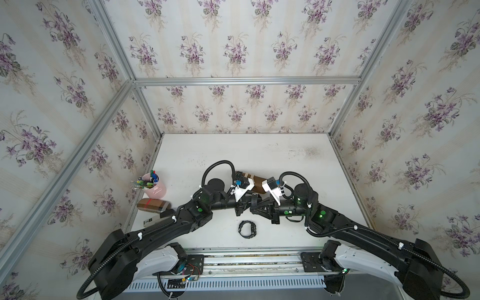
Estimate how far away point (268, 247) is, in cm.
79.5
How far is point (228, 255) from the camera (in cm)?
77.0
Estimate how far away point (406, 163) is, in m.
0.742
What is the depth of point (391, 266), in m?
0.491
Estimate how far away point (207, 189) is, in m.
0.573
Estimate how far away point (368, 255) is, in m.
0.558
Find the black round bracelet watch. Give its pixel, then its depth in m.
(253, 232), 0.783 m
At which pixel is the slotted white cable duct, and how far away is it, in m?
(131, 283), 0.443 m
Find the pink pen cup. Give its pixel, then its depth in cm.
(150, 183), 83.9 cm
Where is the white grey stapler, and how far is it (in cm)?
(149, 218), 84.2 cm
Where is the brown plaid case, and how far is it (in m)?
(152, 205), 0.866 m
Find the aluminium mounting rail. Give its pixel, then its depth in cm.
(278, 262), 75.4 cm
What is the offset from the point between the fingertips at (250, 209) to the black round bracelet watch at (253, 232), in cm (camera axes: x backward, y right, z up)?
-12.6, 2.1, -14.2
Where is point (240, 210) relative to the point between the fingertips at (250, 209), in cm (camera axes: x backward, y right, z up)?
3.2, -3.6, 0.6
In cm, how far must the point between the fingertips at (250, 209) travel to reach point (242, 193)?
7.6
